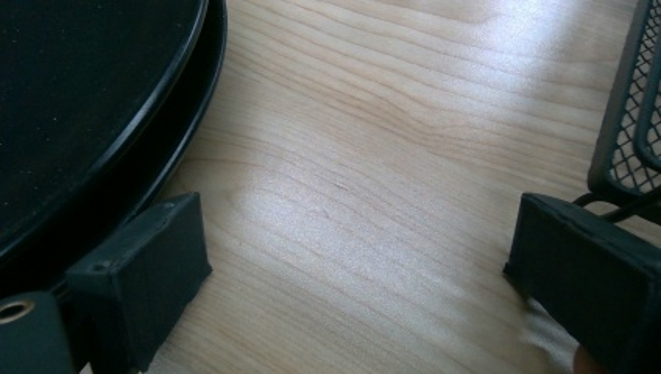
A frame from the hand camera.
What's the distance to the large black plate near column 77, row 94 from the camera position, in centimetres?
Around 10.6 centimetres.

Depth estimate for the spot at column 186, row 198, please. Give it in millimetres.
Roughly 79 millimetres.

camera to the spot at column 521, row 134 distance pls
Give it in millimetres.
Around 119 millimetres.

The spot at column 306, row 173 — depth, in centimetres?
Approximately 11.2 centimetres.

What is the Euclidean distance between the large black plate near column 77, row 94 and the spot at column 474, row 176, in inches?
Around 5.1 inches.

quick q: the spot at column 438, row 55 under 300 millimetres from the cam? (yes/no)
Yes

